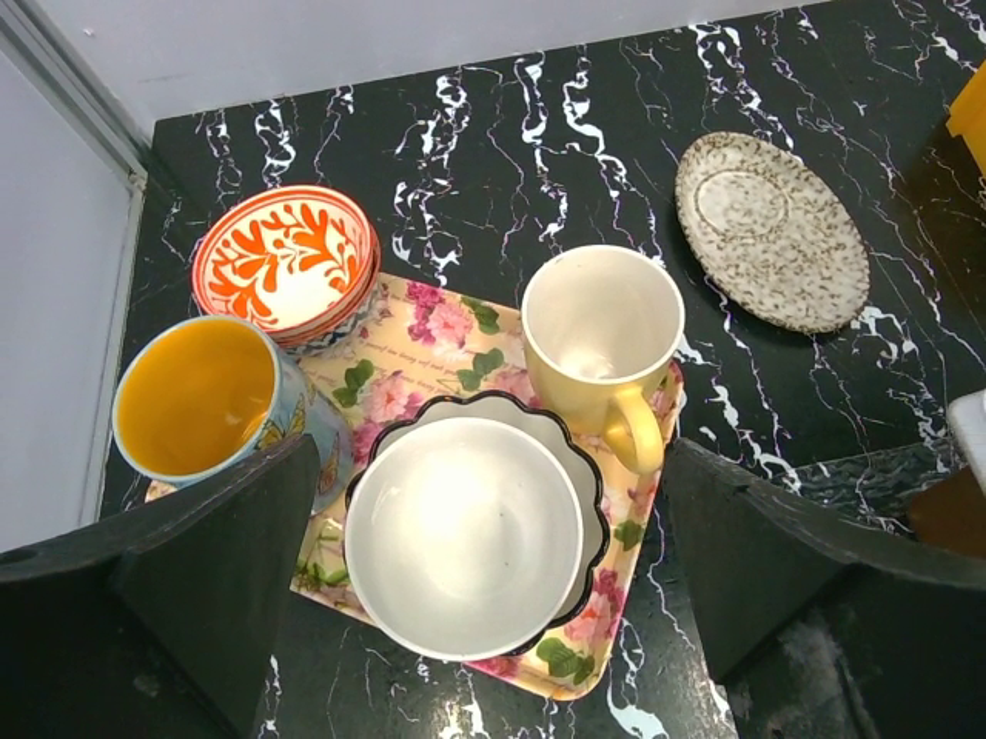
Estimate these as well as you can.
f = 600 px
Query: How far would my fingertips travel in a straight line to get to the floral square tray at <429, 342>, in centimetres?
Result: 27.4 centimetres
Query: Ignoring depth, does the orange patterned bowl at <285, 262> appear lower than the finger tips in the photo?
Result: no
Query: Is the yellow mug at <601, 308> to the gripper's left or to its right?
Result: right
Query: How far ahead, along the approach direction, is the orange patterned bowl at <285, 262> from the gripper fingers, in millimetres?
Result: 250 millimetres
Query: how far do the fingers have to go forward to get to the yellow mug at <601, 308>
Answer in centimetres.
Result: 17.3 centimetres
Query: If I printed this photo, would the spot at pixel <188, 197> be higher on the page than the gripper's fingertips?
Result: yes
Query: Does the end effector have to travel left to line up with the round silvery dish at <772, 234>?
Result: no
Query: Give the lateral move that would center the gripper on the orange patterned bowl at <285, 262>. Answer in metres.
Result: left: 0.147 metres
